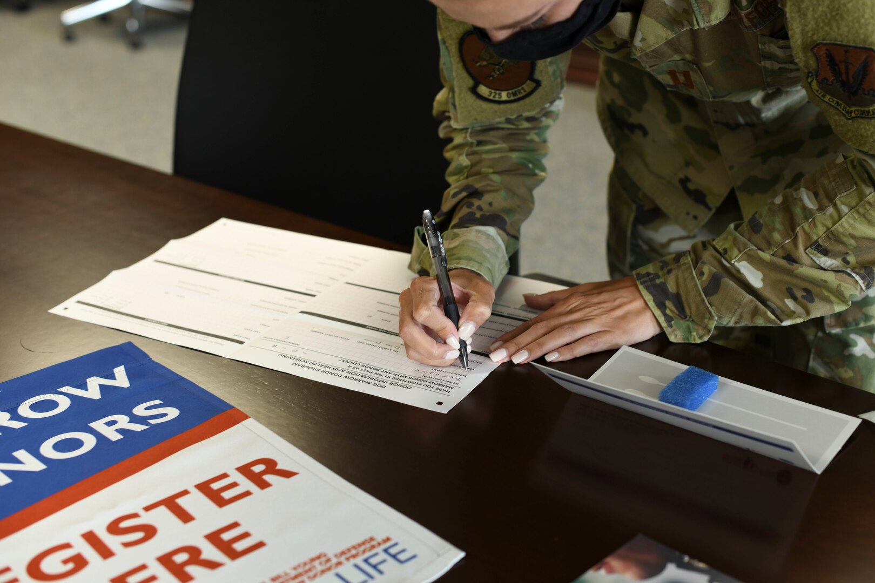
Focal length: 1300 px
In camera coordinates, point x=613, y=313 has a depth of 104cm.
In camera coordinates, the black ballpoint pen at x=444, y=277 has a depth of 103cm.
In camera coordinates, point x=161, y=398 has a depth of 96cm.
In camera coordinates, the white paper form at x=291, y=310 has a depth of 110cm.
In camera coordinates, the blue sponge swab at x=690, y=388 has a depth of 95cm.
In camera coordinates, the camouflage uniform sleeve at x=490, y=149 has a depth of 121cm.
